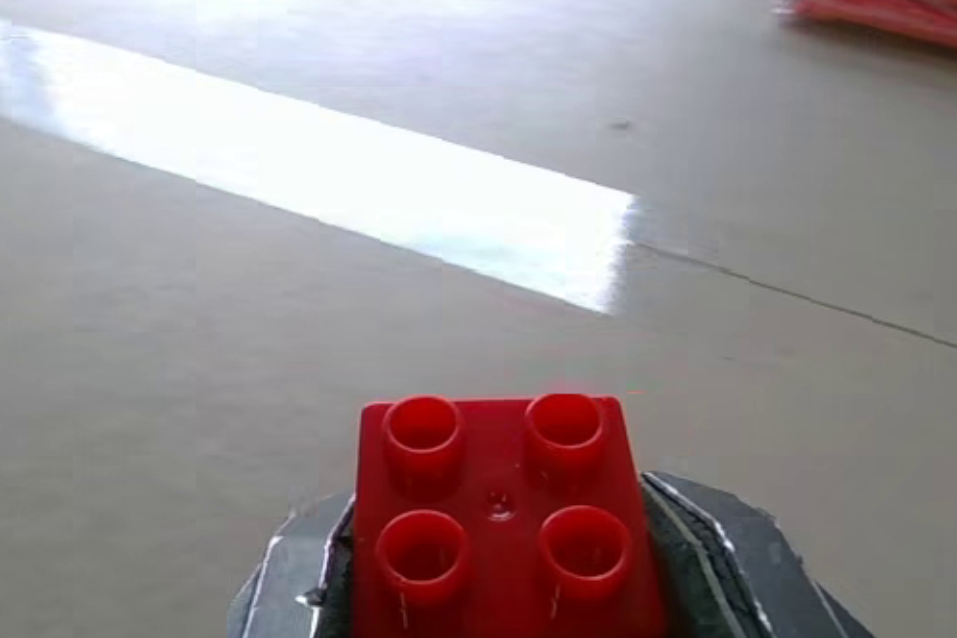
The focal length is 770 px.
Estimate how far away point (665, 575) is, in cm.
7.2
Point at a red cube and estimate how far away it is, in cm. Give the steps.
Location: (500, 562)
Edges: (355, 579), (655, 575)
Span in the image = √((655 - 355)² + (579 - 575)²) = 300 px
Physical span ≈ 2.9 cm
Distance = focal length · physical span / span in the image = 770 · 2.9 / 300 = 7.4 cm
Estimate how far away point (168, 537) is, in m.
0.134
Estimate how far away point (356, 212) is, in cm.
20.6
